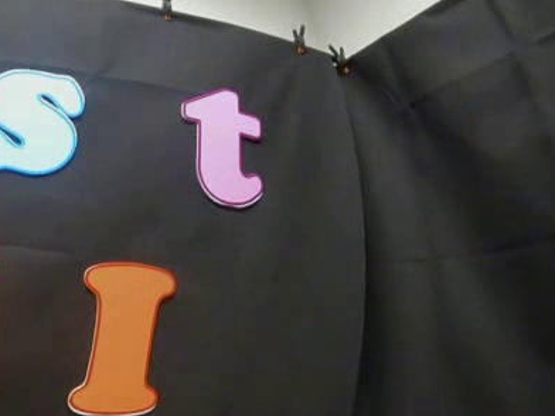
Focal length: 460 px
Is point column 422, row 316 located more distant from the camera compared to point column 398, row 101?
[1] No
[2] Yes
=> 1
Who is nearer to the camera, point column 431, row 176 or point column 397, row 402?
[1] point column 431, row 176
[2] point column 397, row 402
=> 2
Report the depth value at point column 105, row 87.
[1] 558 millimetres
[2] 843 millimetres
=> 2
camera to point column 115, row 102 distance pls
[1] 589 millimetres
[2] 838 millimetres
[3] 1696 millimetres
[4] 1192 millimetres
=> 2
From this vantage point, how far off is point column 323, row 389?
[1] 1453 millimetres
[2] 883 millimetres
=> 2
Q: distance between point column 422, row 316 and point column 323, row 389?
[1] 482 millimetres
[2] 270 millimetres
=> 2
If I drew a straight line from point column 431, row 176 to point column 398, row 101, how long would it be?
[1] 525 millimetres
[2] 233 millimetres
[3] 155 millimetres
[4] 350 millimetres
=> 2
